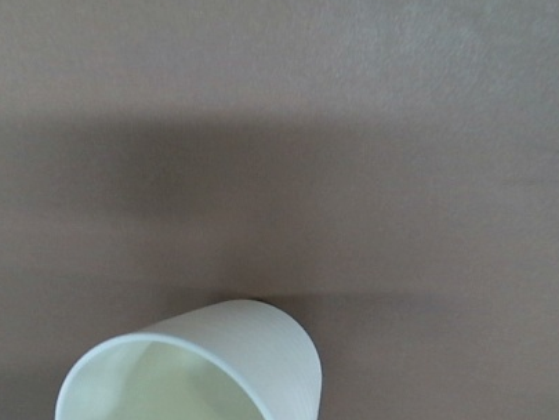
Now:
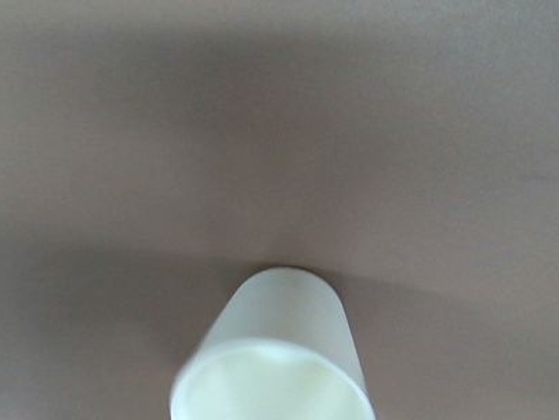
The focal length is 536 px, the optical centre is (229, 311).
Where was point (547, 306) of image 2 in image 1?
[545, 337]
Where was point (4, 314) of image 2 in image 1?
out of view
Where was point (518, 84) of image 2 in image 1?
[485, 69]
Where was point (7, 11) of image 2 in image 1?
out of view
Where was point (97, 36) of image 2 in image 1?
out of view
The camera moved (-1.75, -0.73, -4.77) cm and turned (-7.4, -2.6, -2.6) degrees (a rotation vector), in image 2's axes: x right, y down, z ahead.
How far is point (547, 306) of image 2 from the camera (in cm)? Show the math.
In image 1: (545, 337)
Lens distortion: small
Without the rotation = (545, 337) rotated by (7.4, 2.6, 2.6) degrees = (579, 283)
Shift in x = 579 − 547 = 32 px
Pixels from centre = 579 − 229 = 350 px
Depth = (focal length × move right − pixels from centre × move ahead) ÷ shift = (536 × (-1.75) − 350 × (-4.77)) ÷ 32 = (-938 − (-1669.5)) ÷ 32 = 731.5 ÷ 32 = 22.9 cm
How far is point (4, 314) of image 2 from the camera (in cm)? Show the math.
In image 1: out of view, so can't triangulate
Depth by eye ≈ 30.4 cm
